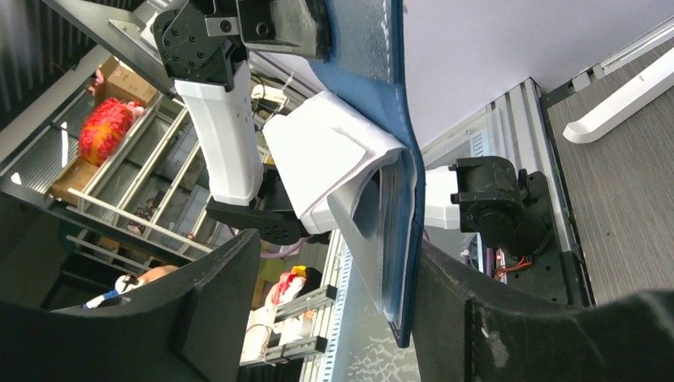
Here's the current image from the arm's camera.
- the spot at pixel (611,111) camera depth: 43.3 cm
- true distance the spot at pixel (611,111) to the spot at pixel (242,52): 44.1 cm
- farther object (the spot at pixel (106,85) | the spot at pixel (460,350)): The spot at pixel (106,85)
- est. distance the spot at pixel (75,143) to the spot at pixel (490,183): 433.1 cm
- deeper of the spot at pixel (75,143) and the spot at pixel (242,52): The spot at pixel (75,143)
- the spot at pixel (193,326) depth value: 8.1 cm
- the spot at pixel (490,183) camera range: 38.6 cm
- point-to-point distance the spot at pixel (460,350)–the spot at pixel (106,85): 437.5 cm
